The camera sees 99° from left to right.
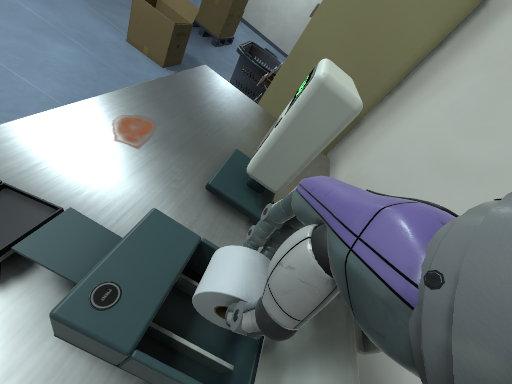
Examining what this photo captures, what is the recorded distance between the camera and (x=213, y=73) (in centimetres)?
74.1

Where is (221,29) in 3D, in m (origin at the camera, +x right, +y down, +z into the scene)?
(-0.560, -2.635, 3.554)

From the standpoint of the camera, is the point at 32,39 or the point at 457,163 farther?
the point at 32,39

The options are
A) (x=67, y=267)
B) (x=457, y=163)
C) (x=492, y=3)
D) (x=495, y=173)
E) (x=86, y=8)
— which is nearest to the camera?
(x=67, y=267)

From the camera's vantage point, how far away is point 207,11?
345.8 centimetres

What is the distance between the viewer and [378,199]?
7.6 centimetres

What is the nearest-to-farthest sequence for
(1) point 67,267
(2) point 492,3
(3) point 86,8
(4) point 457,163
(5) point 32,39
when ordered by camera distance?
(1) point 67,267 < (4) point 457,163 < (2) point 492,3 < (5) point 32,39 < (3) point 86,8

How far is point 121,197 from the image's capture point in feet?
1.02

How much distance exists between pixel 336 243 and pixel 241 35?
251.06 inches

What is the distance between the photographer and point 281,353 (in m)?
0.18

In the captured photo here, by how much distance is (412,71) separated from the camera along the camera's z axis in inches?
26.59

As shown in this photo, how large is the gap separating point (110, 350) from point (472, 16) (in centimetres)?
96.5

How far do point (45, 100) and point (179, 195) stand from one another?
5.526 ft

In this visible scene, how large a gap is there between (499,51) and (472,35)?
0.16 meters

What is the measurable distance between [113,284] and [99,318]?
2.5 centimetres

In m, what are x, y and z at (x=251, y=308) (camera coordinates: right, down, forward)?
(-0.002, 0.063, 0.118)

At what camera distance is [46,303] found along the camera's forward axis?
20.9 cm

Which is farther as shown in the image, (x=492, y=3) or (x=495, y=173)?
(x=492, y=3)

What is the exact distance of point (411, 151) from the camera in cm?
45.5

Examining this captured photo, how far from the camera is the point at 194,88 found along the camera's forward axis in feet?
2.00

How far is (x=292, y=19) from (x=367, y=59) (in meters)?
6.76

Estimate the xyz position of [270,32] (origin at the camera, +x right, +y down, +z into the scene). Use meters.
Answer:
(0.411, -4.521, 6.211)

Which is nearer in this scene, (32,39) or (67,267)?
(67,267)
